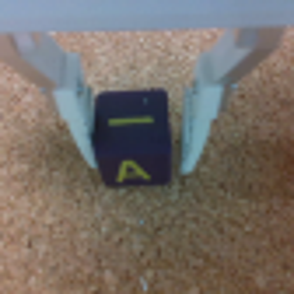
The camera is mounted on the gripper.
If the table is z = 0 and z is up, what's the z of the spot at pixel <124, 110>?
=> Approx. 36 mm.
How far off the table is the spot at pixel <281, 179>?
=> Approx. 0 mm.
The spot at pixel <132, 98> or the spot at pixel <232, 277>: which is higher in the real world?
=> The spot at pixel <132, 98>.
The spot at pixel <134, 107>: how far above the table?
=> Approx. 37 mm.
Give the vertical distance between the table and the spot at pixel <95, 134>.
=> Approx. 36 mm.
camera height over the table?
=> Approx. 175 mm.
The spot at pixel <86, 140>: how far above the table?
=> Approx. 35 mm.
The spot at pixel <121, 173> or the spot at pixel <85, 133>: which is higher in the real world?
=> The spot at pixel <85, 133>.
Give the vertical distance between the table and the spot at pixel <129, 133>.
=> Approx. 36 mm.
